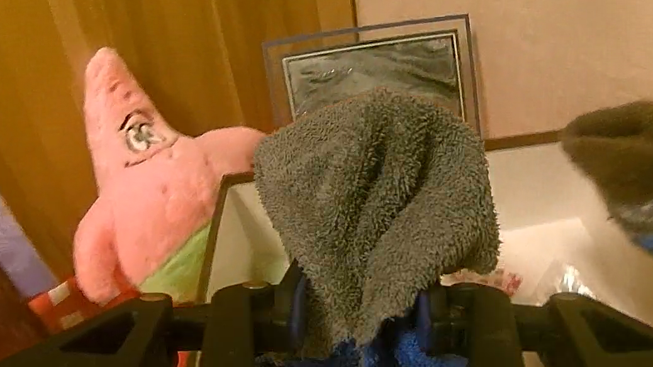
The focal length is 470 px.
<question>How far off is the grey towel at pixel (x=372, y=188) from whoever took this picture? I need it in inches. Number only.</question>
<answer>5.0</answer>
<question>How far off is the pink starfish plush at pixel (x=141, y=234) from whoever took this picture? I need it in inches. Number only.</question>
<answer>14.1</answer>
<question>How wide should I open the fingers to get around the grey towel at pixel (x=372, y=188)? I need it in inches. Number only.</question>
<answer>2.3</answer>
